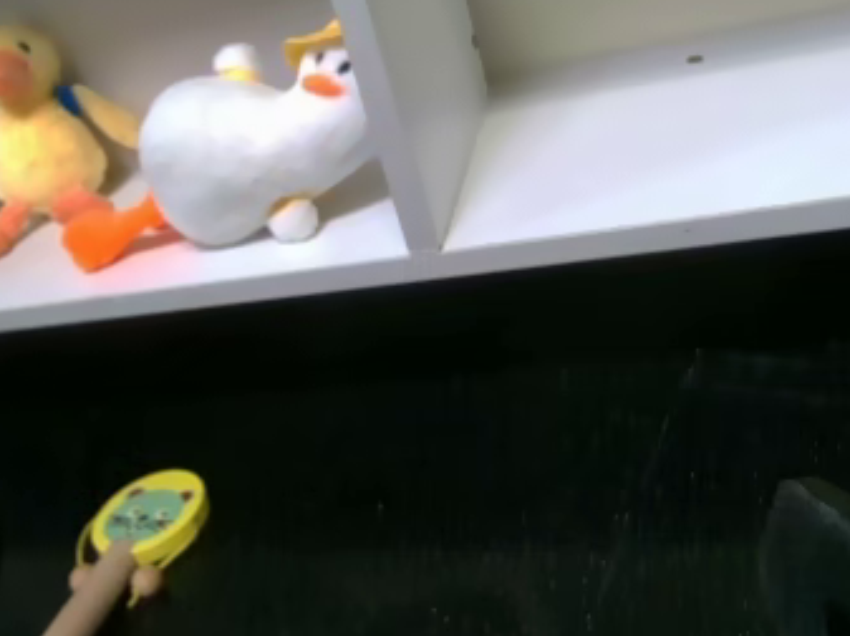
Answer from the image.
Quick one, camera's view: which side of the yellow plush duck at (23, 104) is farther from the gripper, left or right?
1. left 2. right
1
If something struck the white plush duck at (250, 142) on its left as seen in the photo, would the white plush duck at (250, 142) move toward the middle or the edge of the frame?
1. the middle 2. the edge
1
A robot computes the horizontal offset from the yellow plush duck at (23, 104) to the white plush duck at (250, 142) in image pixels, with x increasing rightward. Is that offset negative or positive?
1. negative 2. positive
2
